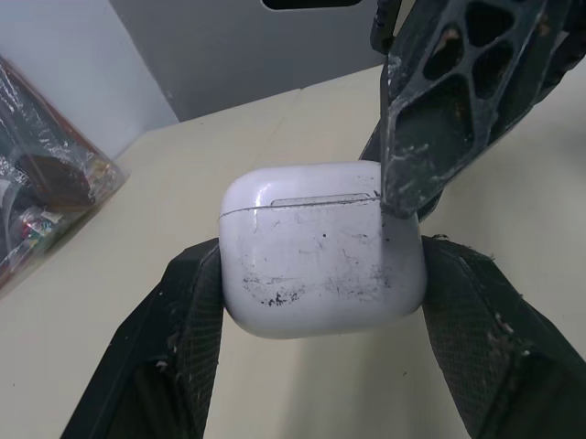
more distant of point 124,183 / point 493,69: Point 124,183.
point 330,219 range from camera: 0.08 m.
point 471,420 z distance from camera: 0.07 m.
measured depth of point 61,244: 0.47 m.
3D dist point 288,101 to point 124,183: 0.30 m.
d(point 471,420, point 330,219): 0.05 m.
